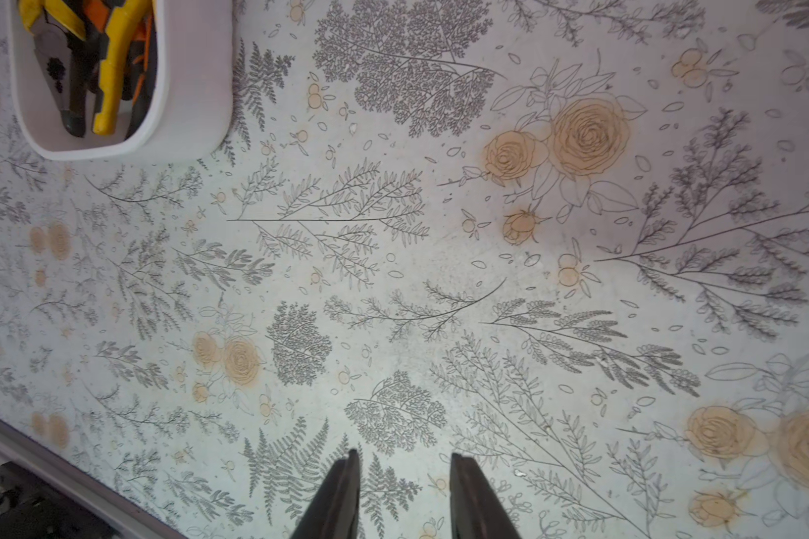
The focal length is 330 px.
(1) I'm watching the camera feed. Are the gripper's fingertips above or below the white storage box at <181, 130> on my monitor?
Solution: below
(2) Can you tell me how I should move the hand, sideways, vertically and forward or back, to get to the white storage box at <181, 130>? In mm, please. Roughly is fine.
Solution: 159 to the left, 77 up and 197 forward
